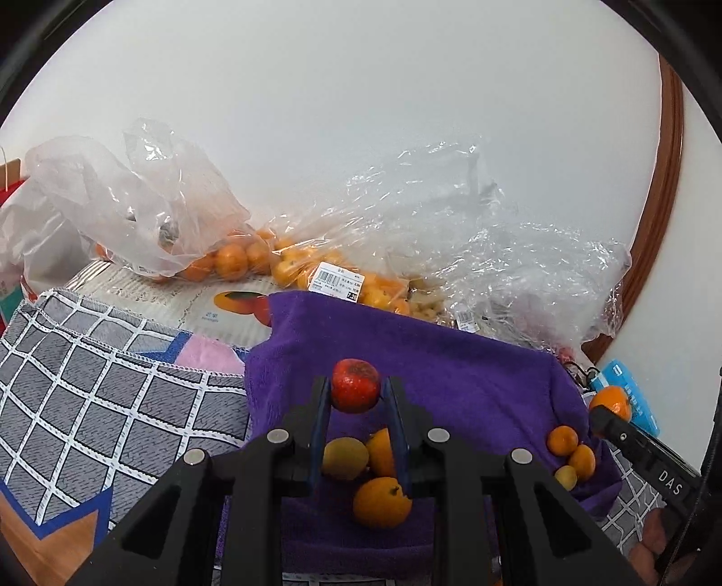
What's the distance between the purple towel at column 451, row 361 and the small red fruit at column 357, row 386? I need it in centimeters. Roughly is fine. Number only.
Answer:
19
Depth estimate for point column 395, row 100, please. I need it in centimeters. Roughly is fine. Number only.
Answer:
28
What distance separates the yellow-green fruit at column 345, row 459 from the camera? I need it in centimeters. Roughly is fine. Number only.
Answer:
14
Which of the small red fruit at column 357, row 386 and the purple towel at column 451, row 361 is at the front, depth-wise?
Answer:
small red fruit
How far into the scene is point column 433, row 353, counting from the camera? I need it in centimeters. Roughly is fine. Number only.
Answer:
27
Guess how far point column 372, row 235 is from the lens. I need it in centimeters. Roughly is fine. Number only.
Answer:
30
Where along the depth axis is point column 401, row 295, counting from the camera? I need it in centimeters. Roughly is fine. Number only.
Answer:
32
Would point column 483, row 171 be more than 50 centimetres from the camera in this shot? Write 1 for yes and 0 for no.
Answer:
0
